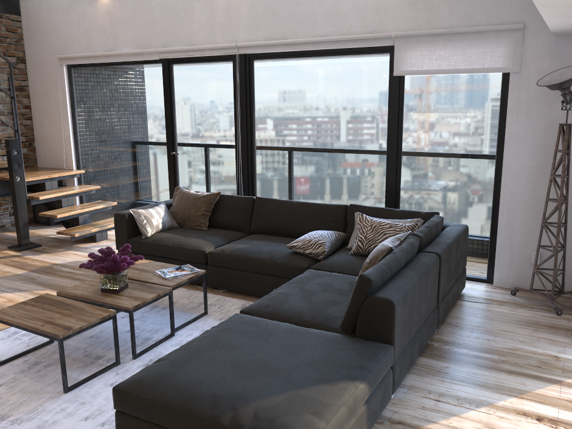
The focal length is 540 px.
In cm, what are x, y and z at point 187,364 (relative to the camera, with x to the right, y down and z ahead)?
(-46, 71, 254)

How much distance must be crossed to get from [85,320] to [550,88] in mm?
3500

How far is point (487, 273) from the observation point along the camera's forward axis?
4754 millimetres

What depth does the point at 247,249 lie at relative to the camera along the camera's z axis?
4.51m

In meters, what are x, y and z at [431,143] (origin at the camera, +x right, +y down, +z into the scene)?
(1.29, -0.63, 4.79)

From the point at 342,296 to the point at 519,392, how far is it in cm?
114

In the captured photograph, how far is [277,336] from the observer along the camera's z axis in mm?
2852

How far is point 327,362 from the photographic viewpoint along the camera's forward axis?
255cm

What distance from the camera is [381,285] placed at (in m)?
2.97

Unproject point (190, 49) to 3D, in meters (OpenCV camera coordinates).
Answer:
(-1.01, -1.73, 5.70)

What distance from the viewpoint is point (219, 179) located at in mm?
5982

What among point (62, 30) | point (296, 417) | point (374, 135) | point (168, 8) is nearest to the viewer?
point (296, 417)

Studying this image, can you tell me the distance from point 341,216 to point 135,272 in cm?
181

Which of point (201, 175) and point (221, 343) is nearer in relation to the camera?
point (221, 343)

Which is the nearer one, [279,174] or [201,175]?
[279,174]

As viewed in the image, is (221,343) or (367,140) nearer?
(221,343)

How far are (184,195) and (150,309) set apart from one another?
1487 millimetres

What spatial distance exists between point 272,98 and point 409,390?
3384mm

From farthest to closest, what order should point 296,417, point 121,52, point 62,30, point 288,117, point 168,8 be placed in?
point 62,30
point 121,52
point 168,8
point 288,117
point 296,417

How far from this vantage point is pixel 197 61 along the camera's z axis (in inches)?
229

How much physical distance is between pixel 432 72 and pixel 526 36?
76 cm

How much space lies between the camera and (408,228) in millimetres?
4140

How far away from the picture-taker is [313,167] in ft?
17.7
